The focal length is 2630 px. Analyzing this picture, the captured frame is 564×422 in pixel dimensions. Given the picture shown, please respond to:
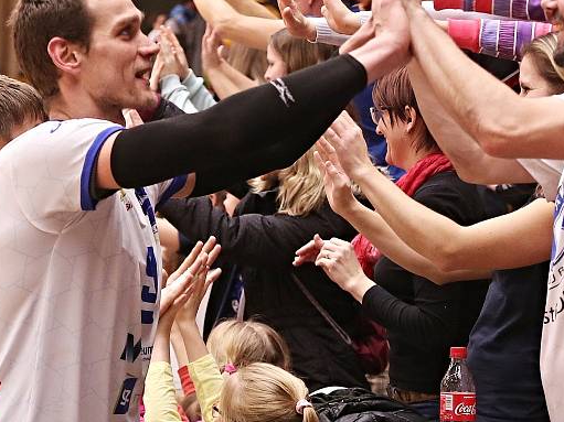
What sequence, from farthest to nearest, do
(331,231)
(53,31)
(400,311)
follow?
1. (331,231)
2. (400,311)
3. (53,31)

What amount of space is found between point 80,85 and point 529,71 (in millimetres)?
958

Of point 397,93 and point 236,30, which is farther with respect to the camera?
point 236,30

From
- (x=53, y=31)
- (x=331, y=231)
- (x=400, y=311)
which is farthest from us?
(x=331, y=231)

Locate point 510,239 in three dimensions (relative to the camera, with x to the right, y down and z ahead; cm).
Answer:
(47, 6, 545)

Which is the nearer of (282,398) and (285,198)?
(282,398)

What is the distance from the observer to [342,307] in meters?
8.03

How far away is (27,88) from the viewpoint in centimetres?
643

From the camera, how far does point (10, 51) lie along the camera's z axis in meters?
36.6

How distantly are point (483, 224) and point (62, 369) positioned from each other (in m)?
1.09

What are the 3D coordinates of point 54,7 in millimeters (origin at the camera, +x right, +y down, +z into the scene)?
(-480, -431, 5559)

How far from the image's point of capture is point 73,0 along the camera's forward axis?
5.59 metres

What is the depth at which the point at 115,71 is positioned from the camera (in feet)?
18.2

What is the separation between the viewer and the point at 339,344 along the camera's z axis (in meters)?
7.88

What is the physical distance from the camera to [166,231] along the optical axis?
899 cm

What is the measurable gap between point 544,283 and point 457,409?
49 centimetres

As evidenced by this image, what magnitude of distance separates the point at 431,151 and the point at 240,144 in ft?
8.29

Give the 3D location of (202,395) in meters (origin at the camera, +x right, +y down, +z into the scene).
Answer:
(-0.22, 0.50, 7.21)

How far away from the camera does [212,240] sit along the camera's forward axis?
6.25 m

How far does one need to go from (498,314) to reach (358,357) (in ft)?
7.73

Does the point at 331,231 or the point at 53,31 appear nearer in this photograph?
the point at 53,31

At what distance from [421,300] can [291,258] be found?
1.42 metres

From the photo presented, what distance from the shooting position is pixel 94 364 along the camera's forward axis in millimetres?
5039
